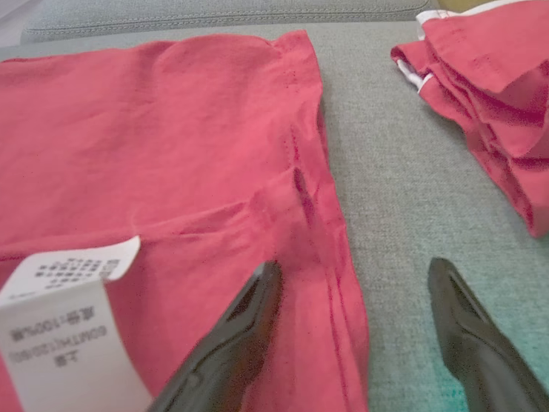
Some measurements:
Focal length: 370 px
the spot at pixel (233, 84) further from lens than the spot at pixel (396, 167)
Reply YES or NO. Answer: YES.
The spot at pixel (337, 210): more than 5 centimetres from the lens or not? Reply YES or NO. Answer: YES.
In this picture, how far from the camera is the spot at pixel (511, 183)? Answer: Relative to the camera, the spot at pixel (511, 183) sits at a depth of 12.3 centimetres.
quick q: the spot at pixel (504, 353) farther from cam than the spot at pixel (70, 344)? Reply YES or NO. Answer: NO.
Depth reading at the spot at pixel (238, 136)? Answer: The spot at pixel (238, 136) appears at a camera distance of 16.0 centimetres.
